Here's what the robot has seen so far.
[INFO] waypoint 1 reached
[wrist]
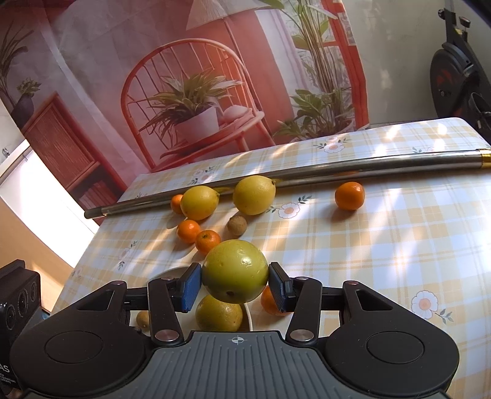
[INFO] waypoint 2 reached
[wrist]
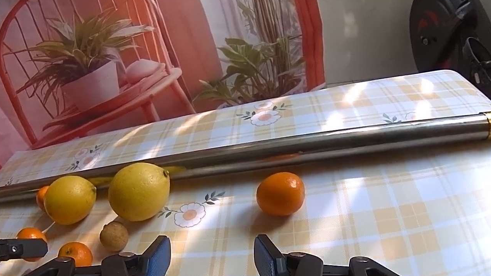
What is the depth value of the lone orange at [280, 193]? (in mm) About 220 mm
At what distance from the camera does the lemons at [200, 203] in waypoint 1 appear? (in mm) About 349 mm
